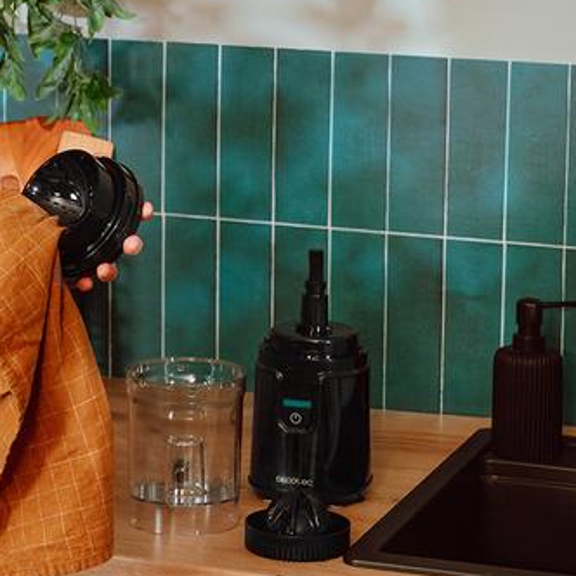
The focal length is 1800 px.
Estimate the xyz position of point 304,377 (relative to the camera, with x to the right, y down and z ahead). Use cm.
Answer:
(2, 10, 193)

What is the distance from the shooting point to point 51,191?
172 centimetres

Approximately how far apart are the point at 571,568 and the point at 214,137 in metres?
0.70

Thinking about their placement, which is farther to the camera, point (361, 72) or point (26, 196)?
point (361, 72)

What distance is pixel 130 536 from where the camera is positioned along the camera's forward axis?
1828mm

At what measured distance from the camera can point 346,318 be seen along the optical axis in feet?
7.51

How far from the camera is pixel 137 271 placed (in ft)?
7.79

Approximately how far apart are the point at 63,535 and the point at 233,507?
0.96ft

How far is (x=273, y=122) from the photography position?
89.5 inches

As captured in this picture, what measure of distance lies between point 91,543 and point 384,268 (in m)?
0.70

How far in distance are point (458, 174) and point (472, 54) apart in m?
0.15

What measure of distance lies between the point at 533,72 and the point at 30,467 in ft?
2.74

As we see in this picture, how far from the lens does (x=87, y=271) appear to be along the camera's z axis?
5.69 ft

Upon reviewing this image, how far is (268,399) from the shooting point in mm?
1953

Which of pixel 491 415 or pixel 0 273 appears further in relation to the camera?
pixel 491 415

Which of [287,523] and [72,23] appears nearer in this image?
[287,523]

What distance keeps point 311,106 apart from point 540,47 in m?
0.29

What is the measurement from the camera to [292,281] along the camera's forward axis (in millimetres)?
2306

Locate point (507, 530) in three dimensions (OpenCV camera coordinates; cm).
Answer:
(25, 28, 211)

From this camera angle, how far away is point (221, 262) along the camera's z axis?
2.33 meters

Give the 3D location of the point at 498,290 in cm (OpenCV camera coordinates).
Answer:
(26, 0, 222)
